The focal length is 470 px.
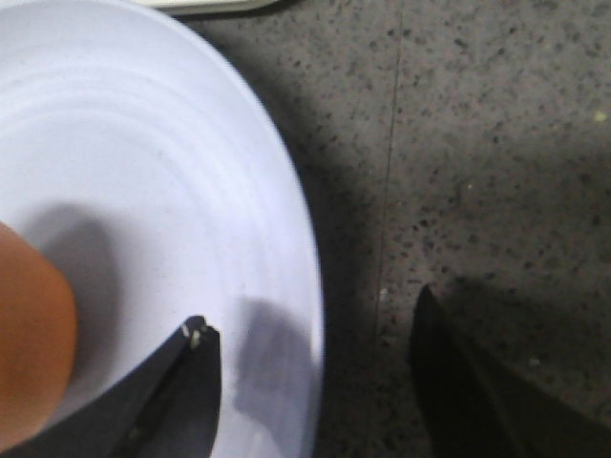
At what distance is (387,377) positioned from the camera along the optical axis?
0.130 m

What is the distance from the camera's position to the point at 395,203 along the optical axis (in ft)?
0.458

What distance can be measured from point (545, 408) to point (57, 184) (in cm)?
16.8

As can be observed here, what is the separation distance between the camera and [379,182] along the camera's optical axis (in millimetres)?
143

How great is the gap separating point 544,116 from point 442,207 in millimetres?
37

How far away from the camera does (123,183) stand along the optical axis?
0.541 feet

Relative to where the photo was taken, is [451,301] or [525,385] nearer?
[525,385]

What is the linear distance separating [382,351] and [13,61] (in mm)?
166

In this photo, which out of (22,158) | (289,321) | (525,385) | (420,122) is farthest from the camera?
(22,158)

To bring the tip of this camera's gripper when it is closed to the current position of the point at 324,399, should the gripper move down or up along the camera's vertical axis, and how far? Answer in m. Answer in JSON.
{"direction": "down", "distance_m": 0.020}

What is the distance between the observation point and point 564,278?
122 millimetres

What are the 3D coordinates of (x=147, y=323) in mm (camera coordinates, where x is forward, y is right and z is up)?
(153, -50, -34)

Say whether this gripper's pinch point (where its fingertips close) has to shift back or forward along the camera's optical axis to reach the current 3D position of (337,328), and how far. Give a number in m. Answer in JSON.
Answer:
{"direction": "forward", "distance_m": 0.020}

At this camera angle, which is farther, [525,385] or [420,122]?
[420,122]

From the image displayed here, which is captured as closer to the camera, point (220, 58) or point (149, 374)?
point (149, 374)

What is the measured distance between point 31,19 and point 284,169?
115 mm

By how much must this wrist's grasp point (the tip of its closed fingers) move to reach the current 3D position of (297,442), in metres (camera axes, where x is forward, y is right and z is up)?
(-0.010, -0.004, -0.019)

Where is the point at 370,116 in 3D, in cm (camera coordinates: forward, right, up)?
(14.8, 2.2, 3.2)

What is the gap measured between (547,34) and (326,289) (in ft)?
0.322

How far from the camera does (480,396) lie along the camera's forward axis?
0.248 ft

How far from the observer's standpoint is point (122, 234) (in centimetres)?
16.3

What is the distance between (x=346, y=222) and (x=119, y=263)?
7.9 cm

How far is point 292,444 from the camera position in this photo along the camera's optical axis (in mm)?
109

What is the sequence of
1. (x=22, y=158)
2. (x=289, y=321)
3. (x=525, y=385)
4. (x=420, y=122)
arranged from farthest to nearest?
(x=22, y=158)
(x=420, y=122)
(x=289, y=321)
(x=525, y=385)

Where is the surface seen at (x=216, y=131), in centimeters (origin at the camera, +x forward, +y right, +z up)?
(14.2, -2.6, 2.6)

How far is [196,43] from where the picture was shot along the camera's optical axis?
0.132 m

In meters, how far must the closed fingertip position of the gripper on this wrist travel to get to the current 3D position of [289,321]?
0.009
